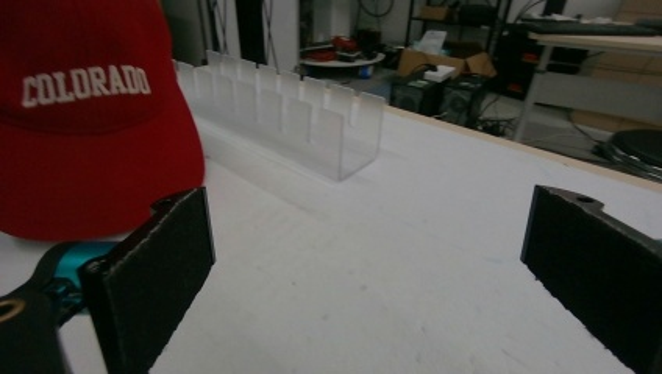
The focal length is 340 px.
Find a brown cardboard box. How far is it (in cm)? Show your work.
Position in the image: (470, 59)
Opposite edges: (400, 59), (491, 59)
Size in pixels = 491 − 400 = 91 px
True size ≈ 66.5 cm
Depth = focal length × true size ÷ size in pixels = 340 × 66.5 ÷ 91 = 248.5 cm
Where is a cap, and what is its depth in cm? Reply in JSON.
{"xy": [102, 150], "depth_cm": 23.4}
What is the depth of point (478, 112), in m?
1.837
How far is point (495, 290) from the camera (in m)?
0.217
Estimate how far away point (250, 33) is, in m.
1.289
